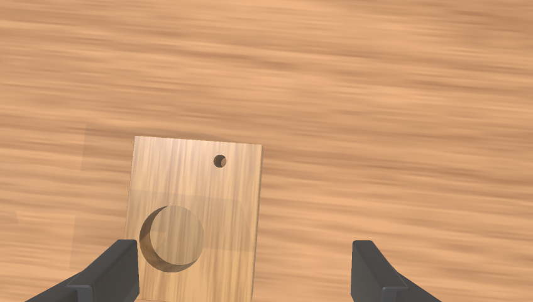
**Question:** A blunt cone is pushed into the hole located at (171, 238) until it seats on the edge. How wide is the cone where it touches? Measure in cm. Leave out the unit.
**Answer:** 3.7

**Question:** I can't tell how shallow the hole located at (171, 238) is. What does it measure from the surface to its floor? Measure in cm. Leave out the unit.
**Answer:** 1.7

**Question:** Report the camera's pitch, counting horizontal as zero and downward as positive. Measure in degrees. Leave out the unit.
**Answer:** 85

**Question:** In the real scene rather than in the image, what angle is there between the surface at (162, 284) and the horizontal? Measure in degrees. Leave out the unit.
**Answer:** 0

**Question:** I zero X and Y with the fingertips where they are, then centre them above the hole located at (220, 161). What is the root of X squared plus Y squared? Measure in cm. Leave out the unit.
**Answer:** 5.3

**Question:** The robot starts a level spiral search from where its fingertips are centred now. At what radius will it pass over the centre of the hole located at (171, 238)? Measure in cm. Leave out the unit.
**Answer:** 4.5

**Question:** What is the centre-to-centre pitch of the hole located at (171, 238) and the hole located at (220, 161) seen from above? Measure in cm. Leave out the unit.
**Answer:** 5.1

